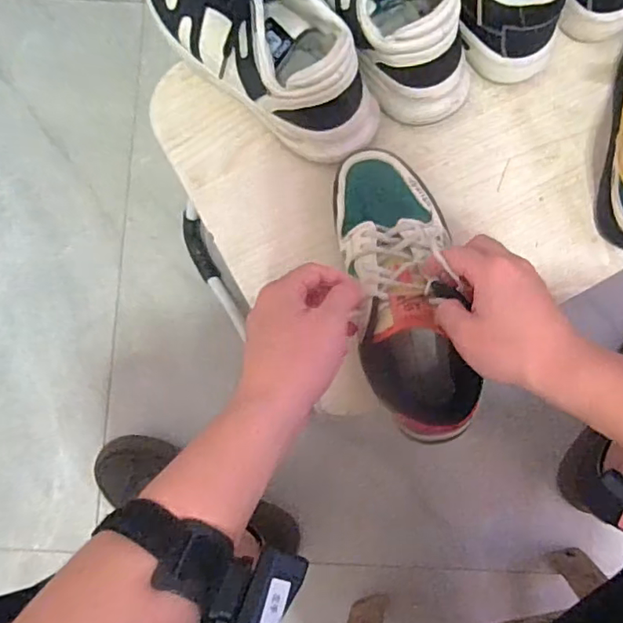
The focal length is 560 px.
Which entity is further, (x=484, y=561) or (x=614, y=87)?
(x=484, y=561)

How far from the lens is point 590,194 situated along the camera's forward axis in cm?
52.7

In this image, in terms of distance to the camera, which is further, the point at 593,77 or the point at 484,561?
the point at 484,561

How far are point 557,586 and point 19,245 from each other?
2.992 feet

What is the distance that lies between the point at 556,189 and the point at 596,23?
162mm

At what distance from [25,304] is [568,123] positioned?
30.13 inches

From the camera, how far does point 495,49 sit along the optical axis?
51.4 centimetres

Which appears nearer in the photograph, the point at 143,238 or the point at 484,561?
the point at 484,561

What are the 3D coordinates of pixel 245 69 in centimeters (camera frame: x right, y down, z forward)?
(-5.2, -20.8, 50.3)

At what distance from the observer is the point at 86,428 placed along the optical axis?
84.9 centimetres

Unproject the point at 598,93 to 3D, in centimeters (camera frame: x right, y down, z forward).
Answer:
(29.0, -21.9, 52.9)

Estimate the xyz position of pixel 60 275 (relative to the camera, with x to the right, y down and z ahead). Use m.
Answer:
(-0.354, -0.050, 0.873)

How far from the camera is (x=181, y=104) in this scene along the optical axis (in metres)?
0.590

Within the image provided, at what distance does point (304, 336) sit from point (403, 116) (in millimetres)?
285

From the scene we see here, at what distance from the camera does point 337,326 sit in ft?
1.240

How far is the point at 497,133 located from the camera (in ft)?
1.803

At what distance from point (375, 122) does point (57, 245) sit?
553 millimetres

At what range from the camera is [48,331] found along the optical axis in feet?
2.832

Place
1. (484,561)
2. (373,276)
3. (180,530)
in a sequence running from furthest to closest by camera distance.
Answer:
(484,561), (373,276), (180,530)

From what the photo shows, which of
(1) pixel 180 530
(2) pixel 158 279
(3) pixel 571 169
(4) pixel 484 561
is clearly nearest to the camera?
(1) pixel 180 530

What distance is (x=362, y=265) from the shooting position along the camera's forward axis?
47.6cm

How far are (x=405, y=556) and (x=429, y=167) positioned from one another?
52.5 centimetres

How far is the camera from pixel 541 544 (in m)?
0.733
